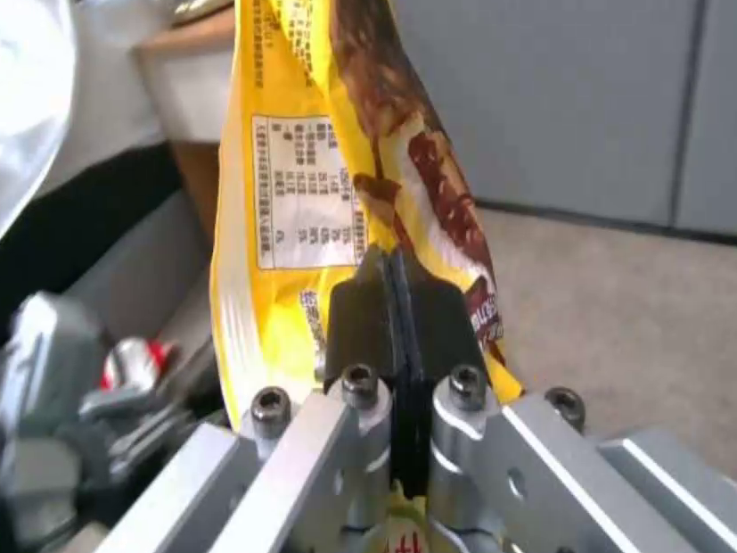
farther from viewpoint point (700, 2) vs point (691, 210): Point (691, 210).
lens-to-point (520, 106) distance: 851 mm.
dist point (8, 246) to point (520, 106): 984 mm.
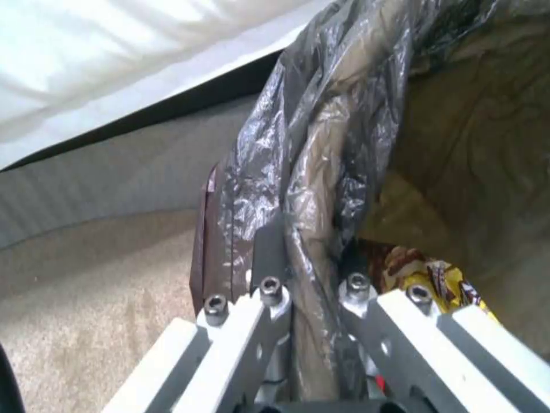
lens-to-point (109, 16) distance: 360 mm.
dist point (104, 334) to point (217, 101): 397 mm.
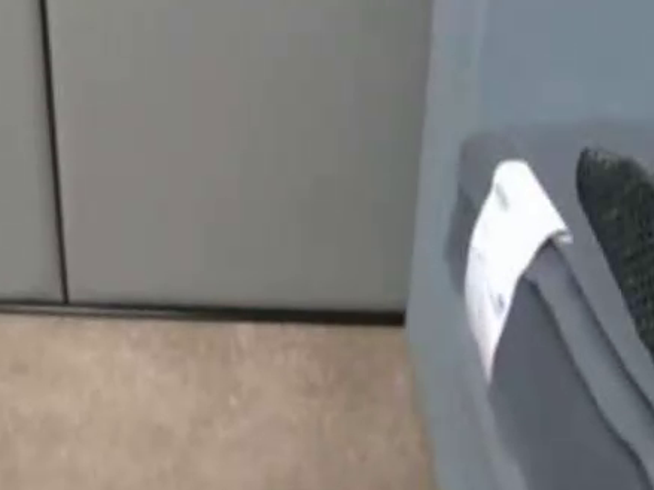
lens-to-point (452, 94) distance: 633 mm.
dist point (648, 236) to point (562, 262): 281 mm.
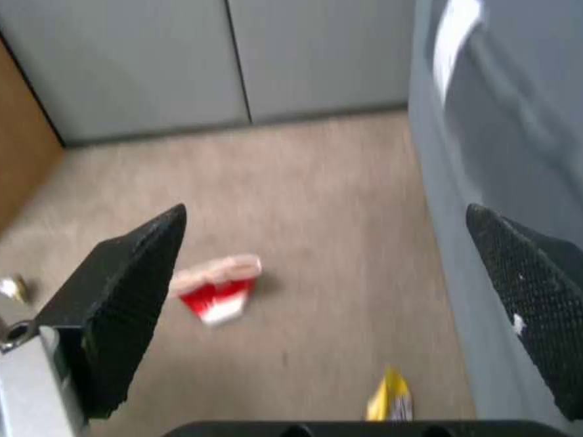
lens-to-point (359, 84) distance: 807 mm.
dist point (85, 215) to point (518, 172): 862 mm.
